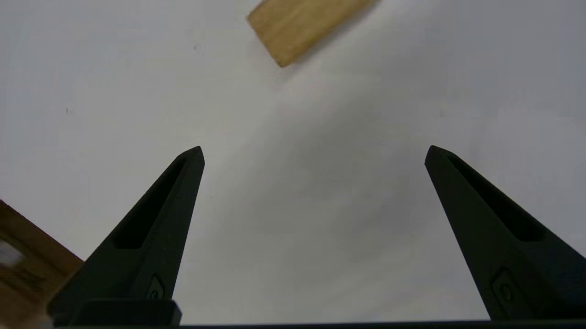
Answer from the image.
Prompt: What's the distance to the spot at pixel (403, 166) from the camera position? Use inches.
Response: approximately 7.3 inches

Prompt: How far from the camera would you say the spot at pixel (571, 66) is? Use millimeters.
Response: approximately 148 millimeters

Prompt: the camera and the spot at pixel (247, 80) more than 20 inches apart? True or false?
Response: false

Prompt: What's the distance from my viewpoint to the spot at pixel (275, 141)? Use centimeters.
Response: approximately 19.6 centimeters

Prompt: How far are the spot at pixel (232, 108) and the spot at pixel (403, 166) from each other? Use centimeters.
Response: approximately 11.6 centimeters

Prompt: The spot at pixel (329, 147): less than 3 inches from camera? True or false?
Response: false

